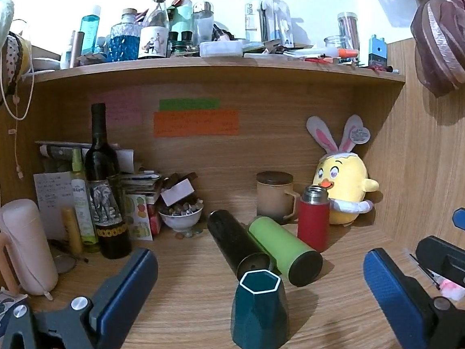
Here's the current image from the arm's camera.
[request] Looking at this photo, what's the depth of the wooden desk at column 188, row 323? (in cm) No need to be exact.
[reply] Looks like 29 centimeters.
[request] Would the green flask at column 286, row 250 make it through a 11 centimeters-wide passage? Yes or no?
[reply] Yes
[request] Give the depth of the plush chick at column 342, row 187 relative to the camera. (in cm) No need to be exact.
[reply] I'd say 55 centimeters.
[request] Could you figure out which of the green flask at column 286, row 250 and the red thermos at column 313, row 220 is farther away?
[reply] That would be the red thermos.
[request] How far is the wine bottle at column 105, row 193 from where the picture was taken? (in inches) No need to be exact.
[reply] It's about 15 inches away.
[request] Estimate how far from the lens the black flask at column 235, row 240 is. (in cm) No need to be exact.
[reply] It's 41 centimeters away.
